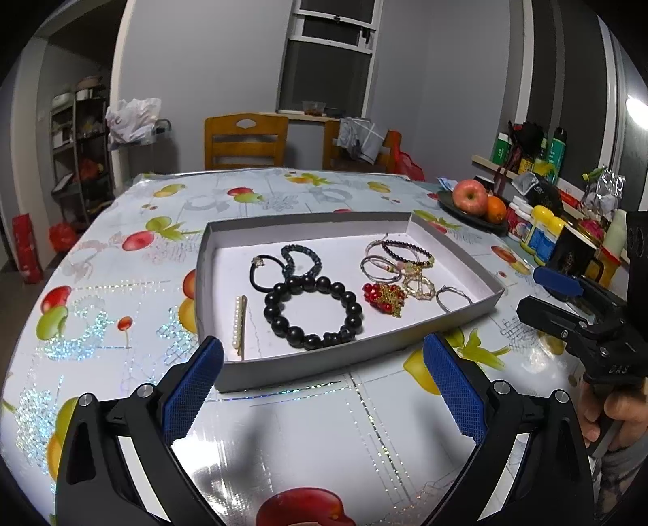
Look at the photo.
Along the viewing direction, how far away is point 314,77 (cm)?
Somewhere near 112.1cm.
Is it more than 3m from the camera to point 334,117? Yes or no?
No.
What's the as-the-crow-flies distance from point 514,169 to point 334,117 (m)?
Roughly 0.969m.
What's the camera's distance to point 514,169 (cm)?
Looks like 79.3cm.
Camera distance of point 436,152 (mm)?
Close to 1237mm.
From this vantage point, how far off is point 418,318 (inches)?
Maybe 9.0in.
